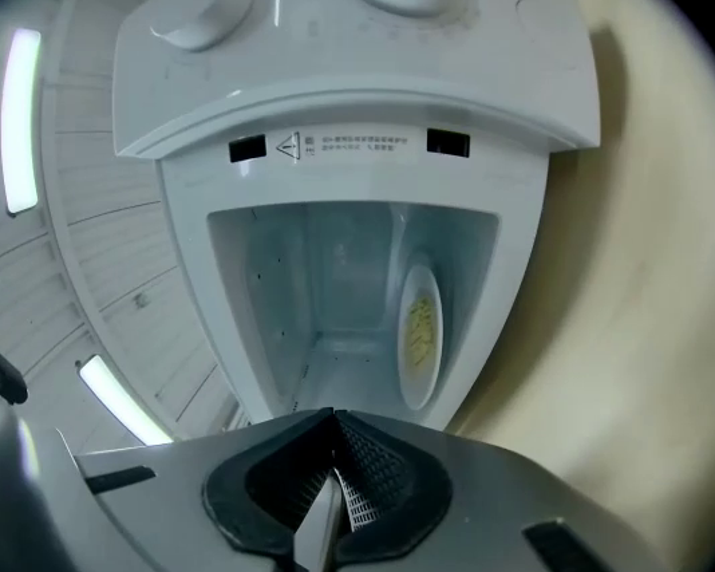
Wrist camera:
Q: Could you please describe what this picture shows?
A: A gripper with dark jaws is in front of an open, white, microwave-like appliance that holds a white dish of yellowish food, with bright strip lights on the ceiling to the left.
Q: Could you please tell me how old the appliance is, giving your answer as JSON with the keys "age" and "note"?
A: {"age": null, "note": "The appliance's age can't be told from this photo."}
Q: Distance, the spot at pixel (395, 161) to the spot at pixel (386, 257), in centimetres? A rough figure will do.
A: 30cm.
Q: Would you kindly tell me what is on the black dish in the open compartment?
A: The dish is actually white, and it has something yellowish on it.
